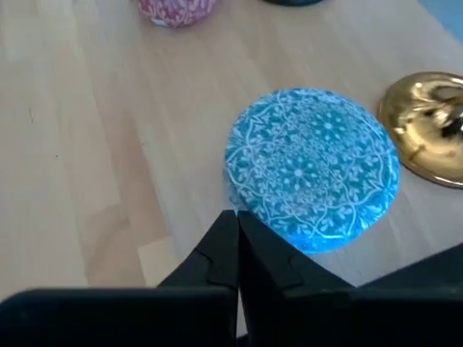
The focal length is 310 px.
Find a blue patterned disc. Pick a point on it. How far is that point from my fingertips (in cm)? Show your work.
Where the fingertips would meet: pixel (239, 224), depth ≈ 10.9 cm
Blue patterned disc: pixel (312, 163), depth ≈ 10.8 cm
Forward = object depth - fingertip depth = 10.8 - 10.9 = -0.1 cm
Right of the fingertips ≈ 2.5 cm
Down from the fingertips ≈ -2.1 cm
Distance = √(forward² + right² + down²) = √((-0.1)² + 2.5² + (-2.1)²) = 3.3 cm
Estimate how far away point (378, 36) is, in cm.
19.0
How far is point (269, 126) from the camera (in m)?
0.115
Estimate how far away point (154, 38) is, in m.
0.196
